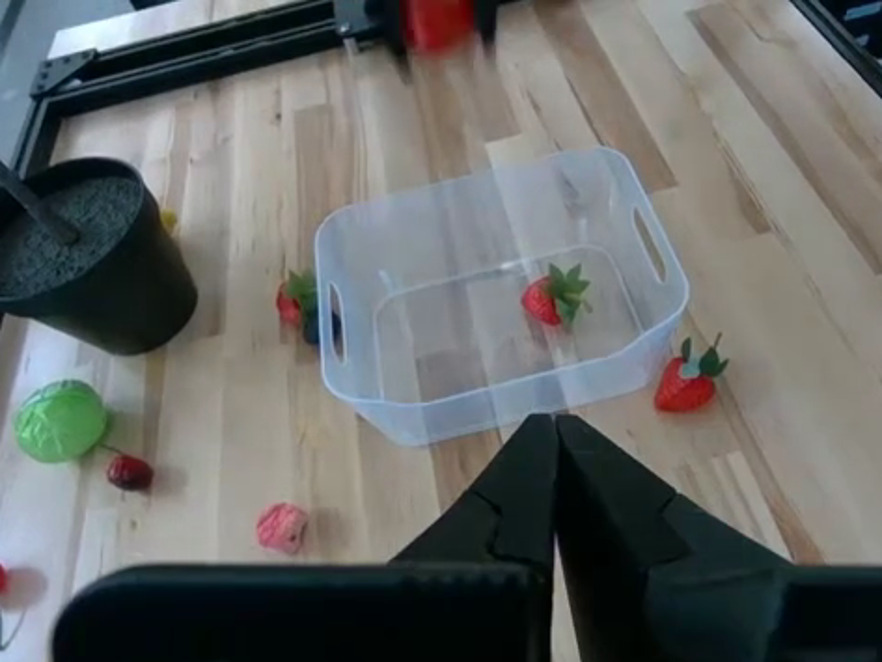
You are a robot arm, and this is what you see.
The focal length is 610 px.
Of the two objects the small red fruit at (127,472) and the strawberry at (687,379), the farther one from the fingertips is the small red fruit.
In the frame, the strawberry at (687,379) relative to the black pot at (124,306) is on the right.
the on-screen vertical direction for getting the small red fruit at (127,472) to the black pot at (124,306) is up
